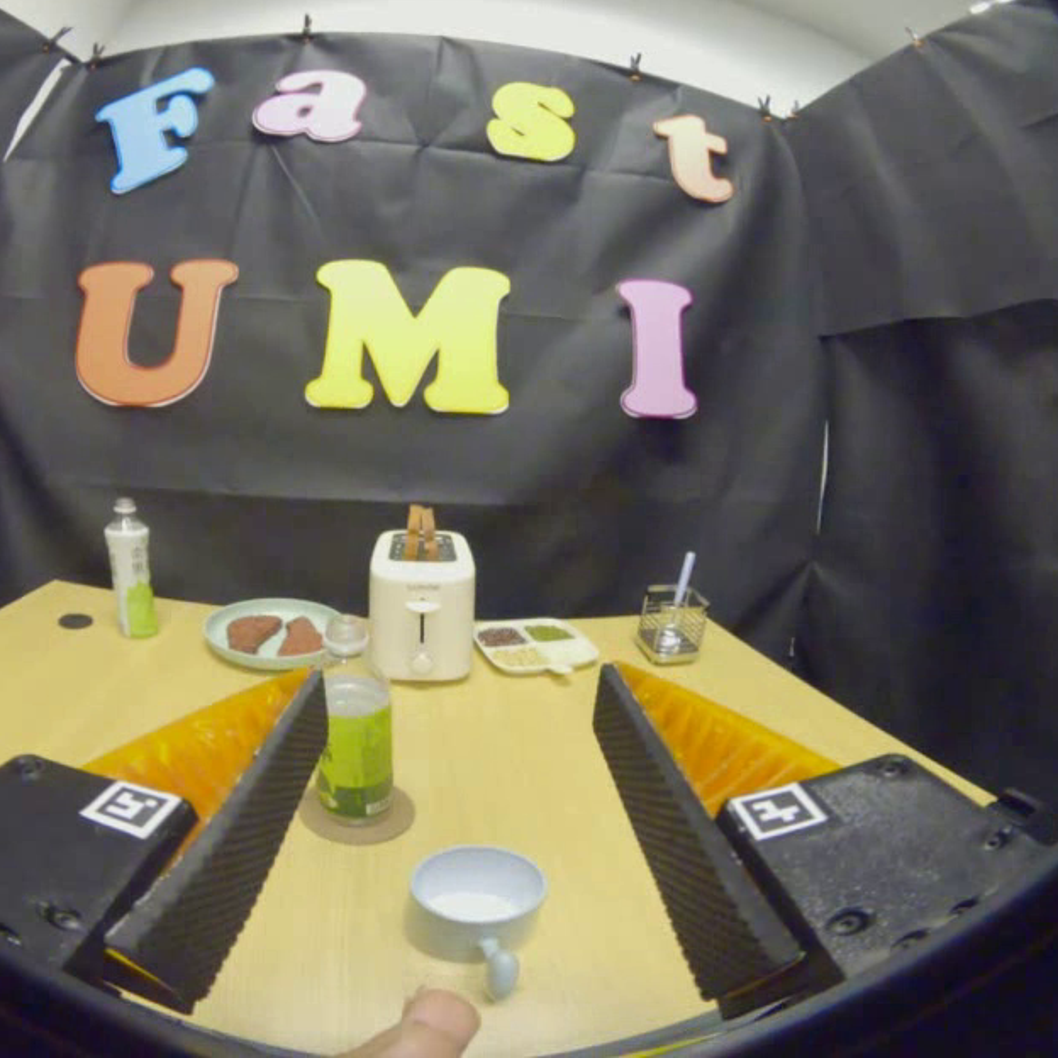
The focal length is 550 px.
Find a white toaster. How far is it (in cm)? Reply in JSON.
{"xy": [423, 594], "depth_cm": 59.3}
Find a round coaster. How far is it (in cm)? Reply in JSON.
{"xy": [355, 835], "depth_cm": 31.7}
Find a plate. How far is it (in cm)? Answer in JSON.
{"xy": [278, 606], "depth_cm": 79.2}
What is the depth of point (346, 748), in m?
0.321
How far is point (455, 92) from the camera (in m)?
0.899
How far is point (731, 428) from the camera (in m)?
1.005
